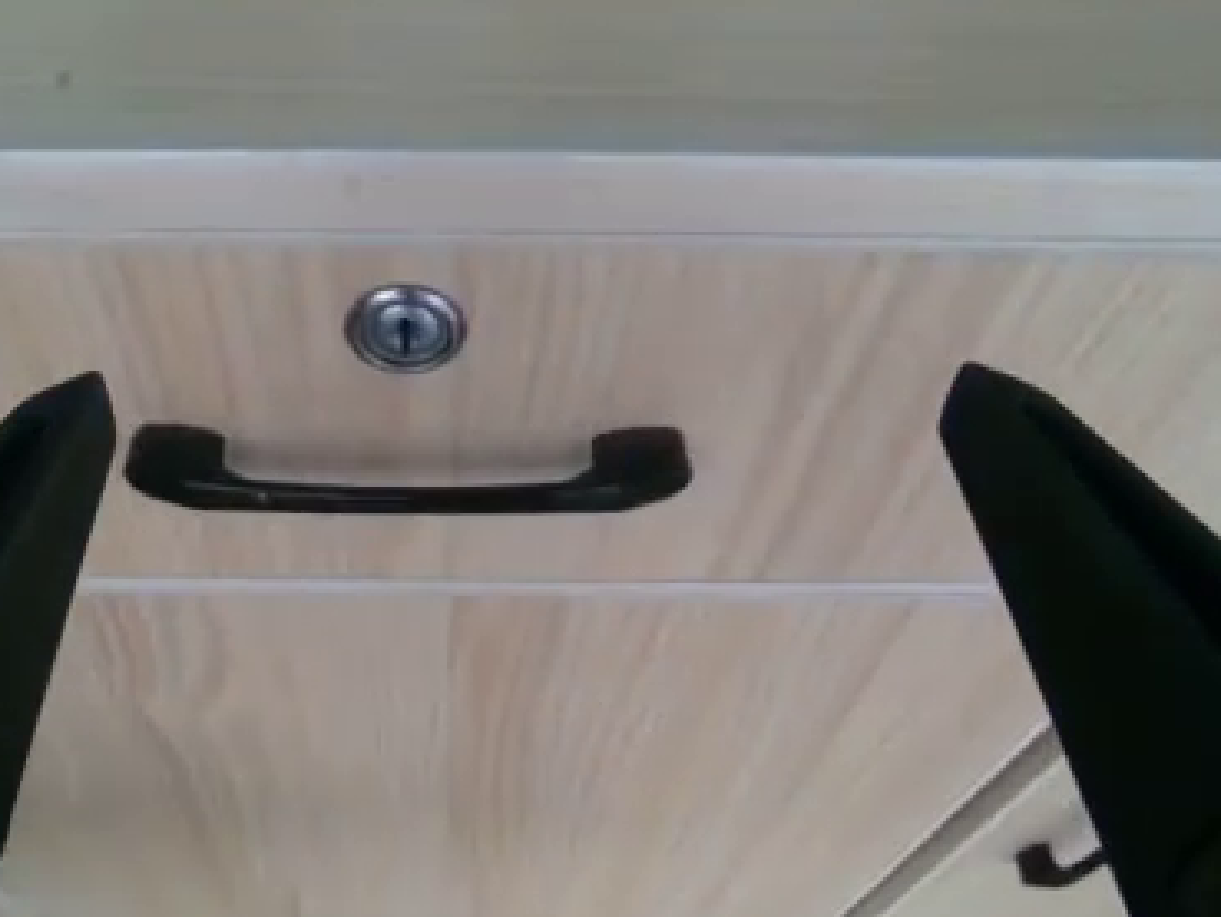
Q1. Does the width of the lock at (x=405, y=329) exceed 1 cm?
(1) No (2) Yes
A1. 2

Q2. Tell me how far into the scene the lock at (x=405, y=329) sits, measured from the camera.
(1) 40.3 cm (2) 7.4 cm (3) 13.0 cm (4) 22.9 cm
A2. 4

